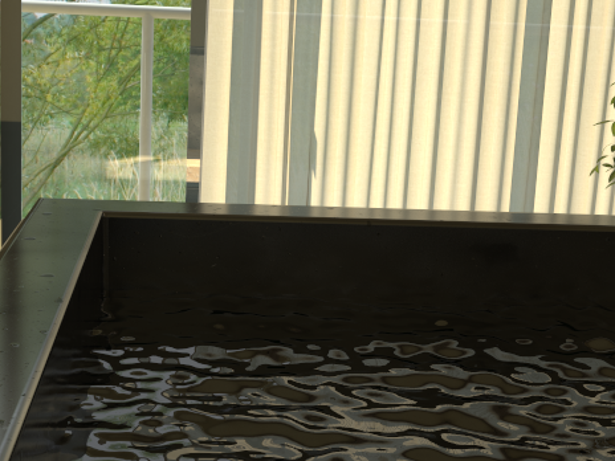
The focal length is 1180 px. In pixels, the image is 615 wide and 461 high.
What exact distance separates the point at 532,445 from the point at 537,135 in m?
2.82

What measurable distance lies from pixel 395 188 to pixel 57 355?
9.38 ft

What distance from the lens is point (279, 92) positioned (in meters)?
3.71

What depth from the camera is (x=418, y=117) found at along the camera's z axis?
376 centimetres

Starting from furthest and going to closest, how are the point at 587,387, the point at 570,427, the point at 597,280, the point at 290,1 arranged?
the point at 290,1
the point at 597,280
the point at 587,387
the point at 570,427

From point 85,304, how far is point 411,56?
8.55ft

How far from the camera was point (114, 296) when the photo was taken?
156cm

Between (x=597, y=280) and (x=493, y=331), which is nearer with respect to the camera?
(x=493, y=331)

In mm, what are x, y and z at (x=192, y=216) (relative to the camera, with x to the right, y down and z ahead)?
(-152, -18, 1550)

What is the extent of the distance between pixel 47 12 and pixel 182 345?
105 inches

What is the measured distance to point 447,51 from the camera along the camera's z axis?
12.2 ft

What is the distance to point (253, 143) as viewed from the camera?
372 cm

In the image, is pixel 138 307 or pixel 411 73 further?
pixel 411 73

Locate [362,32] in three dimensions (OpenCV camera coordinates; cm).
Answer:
(17, -62, 368)

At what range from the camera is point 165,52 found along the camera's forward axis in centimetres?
385

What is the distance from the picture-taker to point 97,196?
3.92 metres

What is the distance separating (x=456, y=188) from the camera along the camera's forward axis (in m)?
3.82

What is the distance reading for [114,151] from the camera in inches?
153

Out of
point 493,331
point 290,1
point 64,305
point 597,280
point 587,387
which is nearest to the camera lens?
point 64,305

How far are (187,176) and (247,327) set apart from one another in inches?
99.4

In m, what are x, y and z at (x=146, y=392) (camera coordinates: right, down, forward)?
(-0.16, 0.16, 1.19)

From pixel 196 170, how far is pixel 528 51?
115 cm

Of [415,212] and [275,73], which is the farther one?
[275,73]
